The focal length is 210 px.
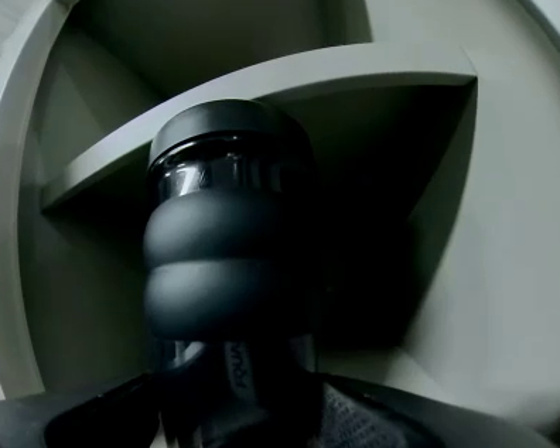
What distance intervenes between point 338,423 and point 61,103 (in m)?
0.289

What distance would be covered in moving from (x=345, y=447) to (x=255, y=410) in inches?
1.82

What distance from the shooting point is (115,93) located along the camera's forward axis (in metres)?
0.196

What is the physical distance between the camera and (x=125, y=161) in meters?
0.100

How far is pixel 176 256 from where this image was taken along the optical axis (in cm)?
8.3

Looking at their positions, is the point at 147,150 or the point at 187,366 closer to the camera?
the point at 187,366

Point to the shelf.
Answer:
(386, 82)

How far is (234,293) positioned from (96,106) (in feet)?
0.782

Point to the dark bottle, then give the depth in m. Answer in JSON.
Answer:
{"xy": [229, 287], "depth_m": 0.080}

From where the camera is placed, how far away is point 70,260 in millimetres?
110

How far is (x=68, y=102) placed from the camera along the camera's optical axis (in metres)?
0.125

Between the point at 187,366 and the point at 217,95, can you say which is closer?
the point at 187,366

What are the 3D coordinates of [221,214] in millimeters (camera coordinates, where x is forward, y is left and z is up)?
(88, 24, 5)

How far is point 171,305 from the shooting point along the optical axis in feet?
0.250

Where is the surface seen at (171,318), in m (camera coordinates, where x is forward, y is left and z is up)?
(0.075, 0.044, -0.038)

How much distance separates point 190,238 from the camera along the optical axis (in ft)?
0.275

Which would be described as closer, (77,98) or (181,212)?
(181,212)

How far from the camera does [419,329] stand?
0.177 m
